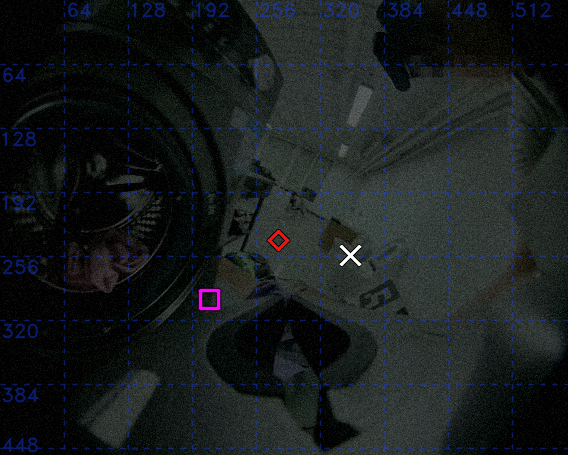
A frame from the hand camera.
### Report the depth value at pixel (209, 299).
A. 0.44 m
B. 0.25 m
A.

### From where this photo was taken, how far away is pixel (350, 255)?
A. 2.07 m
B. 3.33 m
A.

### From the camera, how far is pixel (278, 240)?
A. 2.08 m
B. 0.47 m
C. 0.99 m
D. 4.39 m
A.

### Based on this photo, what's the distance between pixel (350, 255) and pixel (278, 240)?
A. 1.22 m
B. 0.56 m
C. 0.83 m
A.

